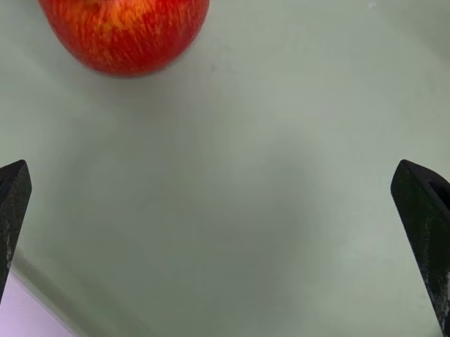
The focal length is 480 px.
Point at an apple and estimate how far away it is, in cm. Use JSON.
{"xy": [126, 26], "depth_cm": 18.4}
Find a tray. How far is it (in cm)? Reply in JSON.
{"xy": [214, 254], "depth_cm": 21.9}
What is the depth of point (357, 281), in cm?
21.7
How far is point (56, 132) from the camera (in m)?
0.234
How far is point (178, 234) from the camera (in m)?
0.221
